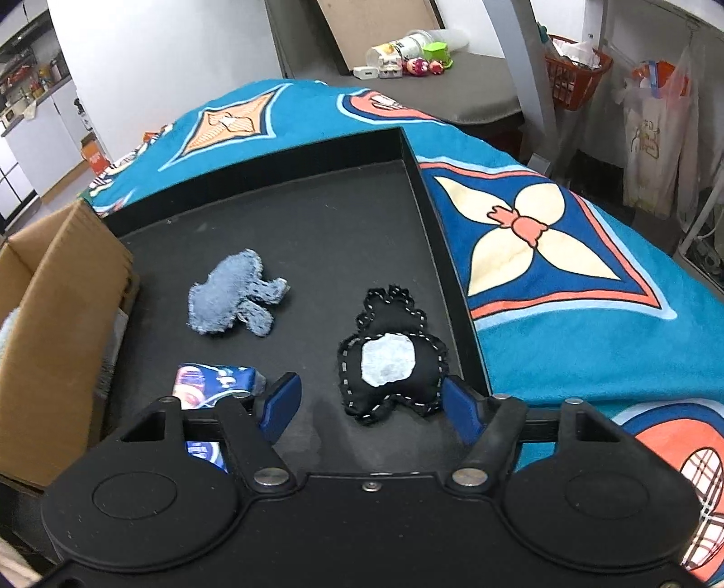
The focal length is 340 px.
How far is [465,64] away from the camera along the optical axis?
559mm

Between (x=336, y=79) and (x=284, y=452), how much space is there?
2.127 ft

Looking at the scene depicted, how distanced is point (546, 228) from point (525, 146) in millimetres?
383

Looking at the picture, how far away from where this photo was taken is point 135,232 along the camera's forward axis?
284 millimetres

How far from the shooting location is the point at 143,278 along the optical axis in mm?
243

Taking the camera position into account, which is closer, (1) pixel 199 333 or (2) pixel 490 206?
(1) pixel 199 333

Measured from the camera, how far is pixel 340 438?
15.5 cm

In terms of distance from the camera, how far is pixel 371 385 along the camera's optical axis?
0.151 meters

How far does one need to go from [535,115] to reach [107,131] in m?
1.597

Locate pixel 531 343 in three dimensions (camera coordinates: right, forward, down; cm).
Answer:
(8.8, 17.1, 2.5)

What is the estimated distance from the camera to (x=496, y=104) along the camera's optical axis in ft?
1.319

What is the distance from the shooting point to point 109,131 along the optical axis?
1011 mm

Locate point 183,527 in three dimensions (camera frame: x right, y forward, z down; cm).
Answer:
(-3.0, 3.8, 3.6)

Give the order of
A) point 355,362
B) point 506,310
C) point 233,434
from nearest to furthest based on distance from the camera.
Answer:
point 233,434 → point 355,362 → point 506,310

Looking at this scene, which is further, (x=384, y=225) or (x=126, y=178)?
(x=126, y=178)

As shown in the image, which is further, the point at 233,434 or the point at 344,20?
the point at 344,20

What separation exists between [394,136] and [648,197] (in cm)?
44.8

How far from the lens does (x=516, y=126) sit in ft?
1.392

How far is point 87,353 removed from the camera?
15.8cm

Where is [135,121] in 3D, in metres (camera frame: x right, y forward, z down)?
(-1.033, 1.053, -0.769)

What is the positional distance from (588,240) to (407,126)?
0.677 ft

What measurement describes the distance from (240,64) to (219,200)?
4.561 feet

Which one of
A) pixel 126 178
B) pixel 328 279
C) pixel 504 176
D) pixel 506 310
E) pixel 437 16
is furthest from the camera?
pixel 437 16
